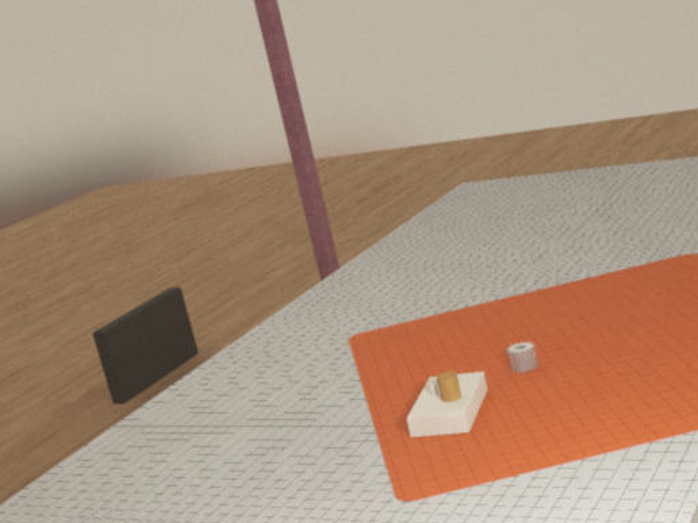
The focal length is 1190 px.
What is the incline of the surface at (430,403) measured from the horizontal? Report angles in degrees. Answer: 0 degrees.
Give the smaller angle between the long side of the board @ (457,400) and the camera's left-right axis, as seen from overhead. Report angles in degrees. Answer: 73 degrees.
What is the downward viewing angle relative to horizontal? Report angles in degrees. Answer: 14 degrees.
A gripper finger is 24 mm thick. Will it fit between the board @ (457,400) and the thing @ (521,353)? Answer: Yes.
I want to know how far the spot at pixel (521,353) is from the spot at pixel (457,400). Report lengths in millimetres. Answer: 108 mm.
